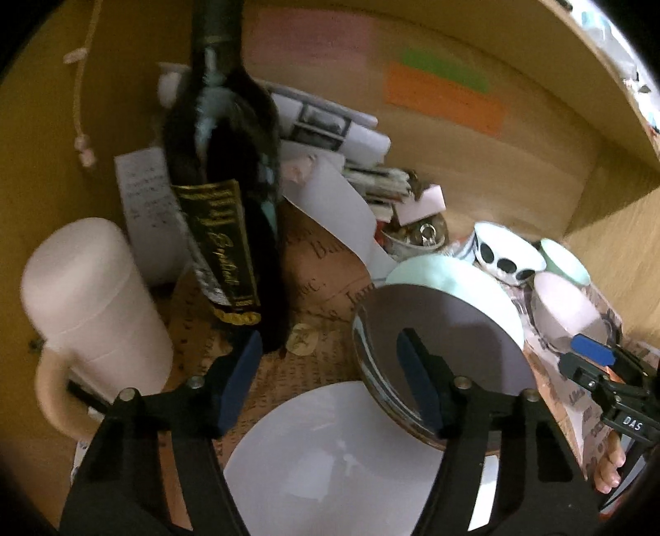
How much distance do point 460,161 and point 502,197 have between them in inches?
4.93

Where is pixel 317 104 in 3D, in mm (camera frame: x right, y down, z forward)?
(-8, -131, 177)

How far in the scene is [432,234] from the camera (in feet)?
1.040

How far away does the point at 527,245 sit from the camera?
0.356 metres

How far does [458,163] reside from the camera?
1.110 ft

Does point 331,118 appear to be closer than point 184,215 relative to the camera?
No

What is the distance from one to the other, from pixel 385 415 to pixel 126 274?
0.197 m

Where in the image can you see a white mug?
(90,301)

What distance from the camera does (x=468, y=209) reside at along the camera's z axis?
0.392m

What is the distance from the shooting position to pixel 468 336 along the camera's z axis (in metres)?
0.222

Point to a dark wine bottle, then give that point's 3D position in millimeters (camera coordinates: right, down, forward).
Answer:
[222, 185], at (-52, -40, 114)

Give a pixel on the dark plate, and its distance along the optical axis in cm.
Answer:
(445, 342), 21.4 cm

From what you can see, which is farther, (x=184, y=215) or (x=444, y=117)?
(x=444, y=117)

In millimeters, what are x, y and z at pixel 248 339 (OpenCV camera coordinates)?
(-34, 31, 101)

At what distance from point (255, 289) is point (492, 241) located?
16.01 inches

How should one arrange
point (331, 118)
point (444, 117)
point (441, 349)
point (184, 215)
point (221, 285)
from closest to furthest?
point (184, 215), point (221, 285), point (331, 118), point (441, 349), point (444, 117)

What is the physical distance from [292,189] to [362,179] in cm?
8.4

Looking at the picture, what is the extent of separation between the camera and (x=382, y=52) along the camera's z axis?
23.5cm

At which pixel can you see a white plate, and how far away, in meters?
[338, 453], 0.143 meters

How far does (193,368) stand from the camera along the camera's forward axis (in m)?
0.184

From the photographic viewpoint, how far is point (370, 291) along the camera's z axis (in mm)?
235
